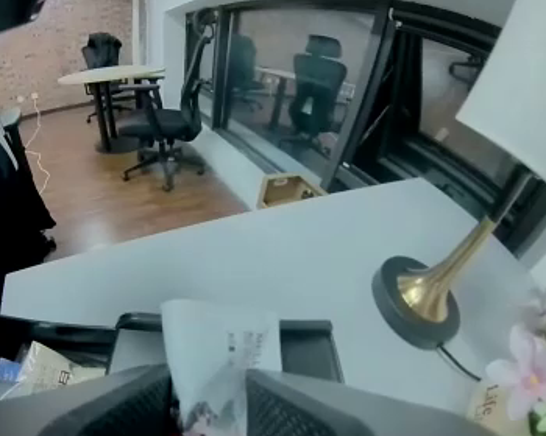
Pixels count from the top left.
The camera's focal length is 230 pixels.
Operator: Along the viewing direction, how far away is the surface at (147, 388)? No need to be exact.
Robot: 7 cm
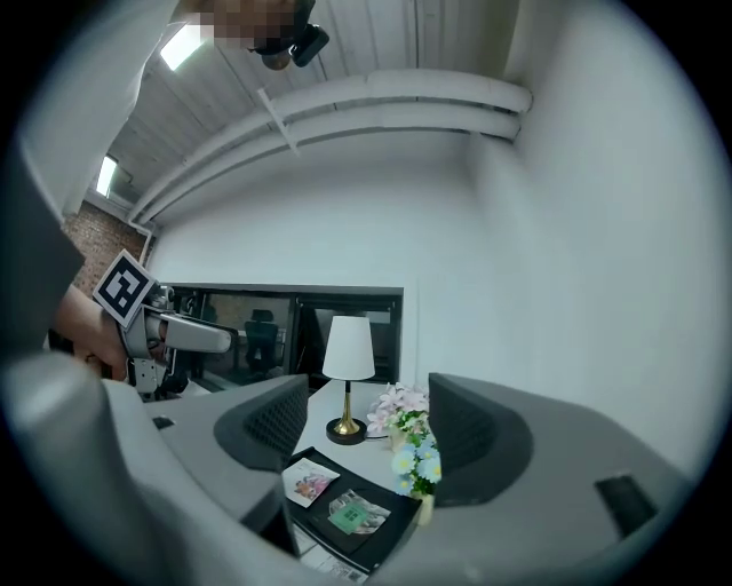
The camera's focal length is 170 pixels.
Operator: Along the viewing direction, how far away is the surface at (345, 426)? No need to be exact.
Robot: 44 cm
